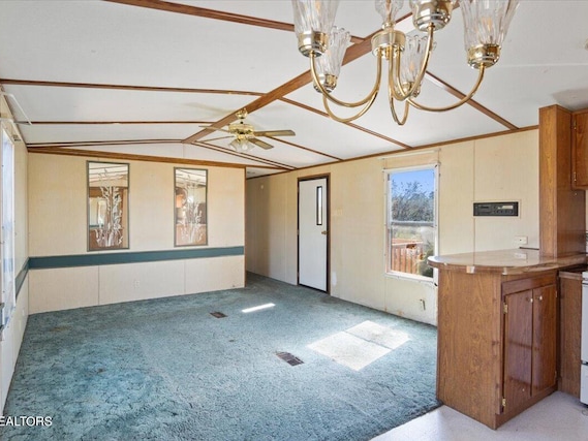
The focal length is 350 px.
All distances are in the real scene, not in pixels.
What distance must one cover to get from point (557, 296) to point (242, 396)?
266cm

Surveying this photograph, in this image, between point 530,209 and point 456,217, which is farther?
point 456,217

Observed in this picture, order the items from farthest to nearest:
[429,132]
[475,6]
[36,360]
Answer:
[429,132] → [36,360] → [475,6]

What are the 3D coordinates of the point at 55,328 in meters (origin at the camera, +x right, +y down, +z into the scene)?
(-2.89, 1.31, 4.24)

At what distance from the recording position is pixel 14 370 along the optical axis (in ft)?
10.2

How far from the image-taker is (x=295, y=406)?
2590mm

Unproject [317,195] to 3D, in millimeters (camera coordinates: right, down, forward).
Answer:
(426, -447, 6375)

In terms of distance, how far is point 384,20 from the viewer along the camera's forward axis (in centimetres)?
151

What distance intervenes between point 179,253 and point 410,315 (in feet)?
12.5

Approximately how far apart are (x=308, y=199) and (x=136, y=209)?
9.69ft

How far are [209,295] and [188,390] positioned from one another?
3.26 meters

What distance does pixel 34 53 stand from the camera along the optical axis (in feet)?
6.79

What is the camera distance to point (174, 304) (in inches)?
215

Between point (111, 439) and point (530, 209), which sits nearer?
point (111, 439)

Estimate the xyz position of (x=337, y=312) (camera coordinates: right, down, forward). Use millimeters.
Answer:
(616, 1308, 5042)

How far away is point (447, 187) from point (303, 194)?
2.93 metres

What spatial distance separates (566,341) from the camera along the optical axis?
289cm

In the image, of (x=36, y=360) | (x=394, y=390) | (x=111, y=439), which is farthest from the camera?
(x=36, y=360)

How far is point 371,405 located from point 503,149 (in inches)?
116

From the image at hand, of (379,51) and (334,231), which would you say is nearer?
(379,51)

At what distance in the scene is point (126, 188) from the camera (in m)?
5.54

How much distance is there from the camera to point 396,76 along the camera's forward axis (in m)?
1.53

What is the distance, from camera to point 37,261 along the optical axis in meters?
4.90
